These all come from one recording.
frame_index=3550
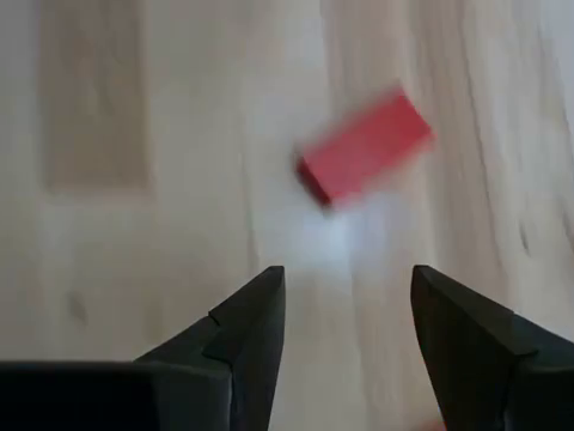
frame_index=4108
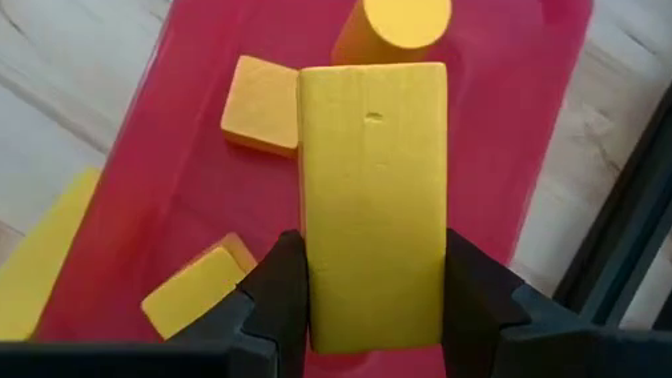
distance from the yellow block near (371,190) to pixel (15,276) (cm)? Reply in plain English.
Roughly 15.3 cm.

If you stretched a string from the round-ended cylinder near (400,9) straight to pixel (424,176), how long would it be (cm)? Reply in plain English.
Around 7.7 cm, point to point.

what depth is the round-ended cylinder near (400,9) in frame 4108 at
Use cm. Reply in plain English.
I'd estimate 14.1 cm.

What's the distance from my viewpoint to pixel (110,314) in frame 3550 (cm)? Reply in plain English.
The depth is 17.2 cm.

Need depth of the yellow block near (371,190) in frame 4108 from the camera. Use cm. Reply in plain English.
The camera is 8.7 cm from the yellow block near (371,190) in frame 4108.

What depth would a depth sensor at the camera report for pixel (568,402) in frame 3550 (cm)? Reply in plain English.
4.6 cm or so.

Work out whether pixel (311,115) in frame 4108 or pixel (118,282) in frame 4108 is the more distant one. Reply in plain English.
It would be pixel (118,282) in frame 4108.

